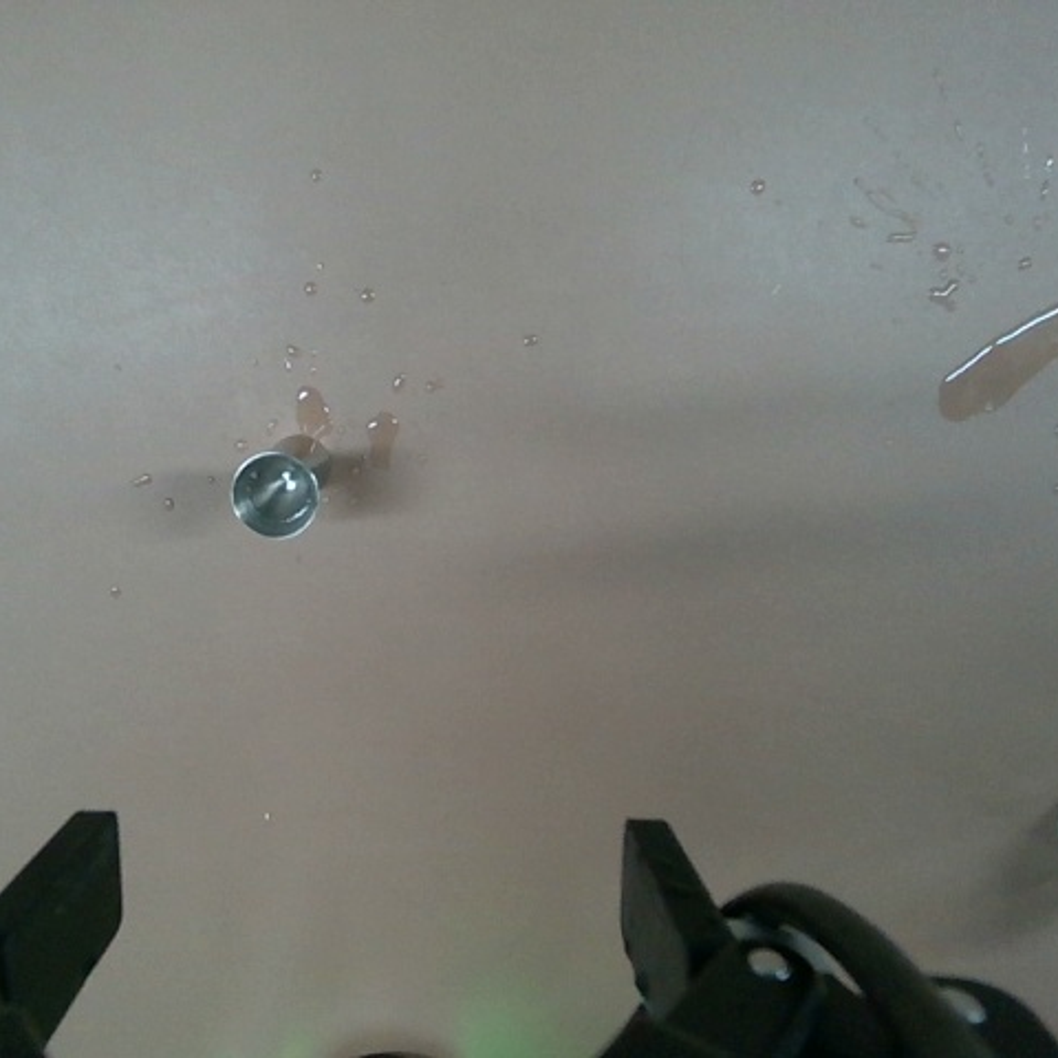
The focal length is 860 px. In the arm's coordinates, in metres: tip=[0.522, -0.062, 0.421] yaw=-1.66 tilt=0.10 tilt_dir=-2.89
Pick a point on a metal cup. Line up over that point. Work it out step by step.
Metal cup: at (278, 483)
Where the gripper would land: (389, 513)
Error right in the image ≈ -0.058 m
Error up in the image ≈ 0.036 m
Image right, in the arm's axes = (cos(yaw), sin(yaw)) = (cos(-1.66), sin(-1.66)) = (-0.089, -0.996)
Image up, in the arm's axes = (-sin(yaw), cos(yaw)) = (0.996, -0.089)
Move = error right × image right + error up × image up = -0.058 × (-0.089, -0.996) + 0.036 × (0.996, -0.089) = (0.041, 0.055) m
Goal = tip + move = (0.522, -0.062) + (0.041, 0.055) = (0.563, -0.007) m
Distance to move = √(0.041² + 0.055²) = 0.069 m
Lined up already (within 0.02 m)? 0.069 ≥ 0.02, so no
